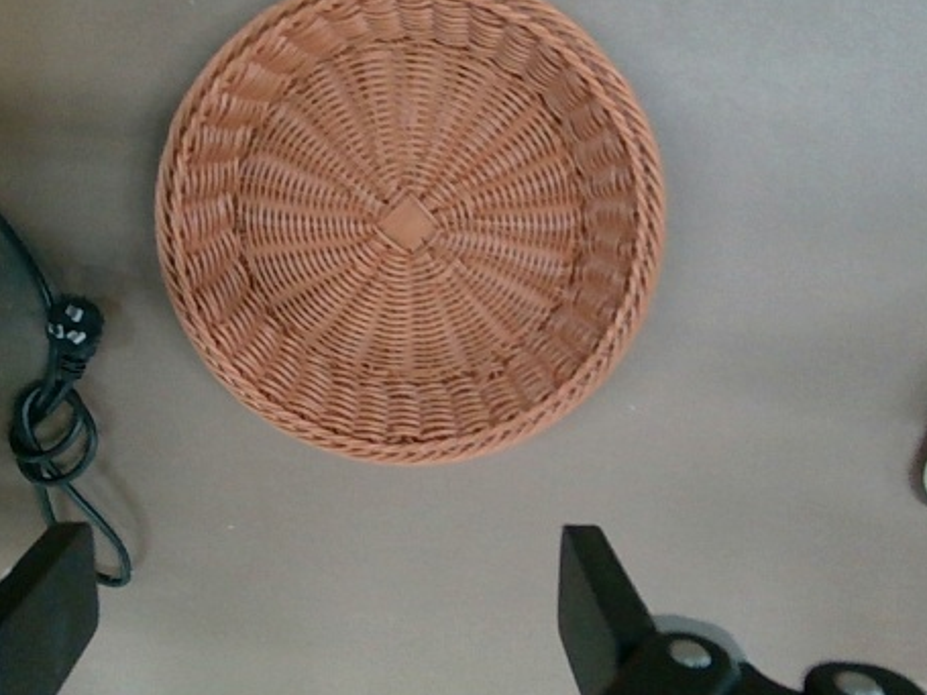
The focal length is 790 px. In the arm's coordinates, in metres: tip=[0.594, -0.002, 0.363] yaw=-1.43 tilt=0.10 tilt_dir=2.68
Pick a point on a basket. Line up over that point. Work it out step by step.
Basket: pixel (412, 182)
Where the gripper would land: (398, 234)
Offset right in the picture ≈ 0.009 m
Offset up in the picture ≈ 0.033 m
Picture right, in the arm's axes = (cos(yaw), sin(yaw)) = (cos(-1.43), sin(-1.43)) = (0.140, -0.990)
Picture up, in the arm's axes = (-sin(yaw), cos(yaw)) = (0.990, 0.140)
Move = offset right * picture right + offset up * picture up = 0.009 * (0.140, -0.990) + 0.033 * (0.990, 0.140) = (0.034, -0.004) m
Goal = tip + move = (0.594, -0.002) + (0.034, -0.004) = (0.628, -0.006) m
Distance to move = sqrt(0.034^2 + (-0.004)^2) = 0.034 m
Already lined up (within 0.02 m)? 0.034 >= 0.02, so no
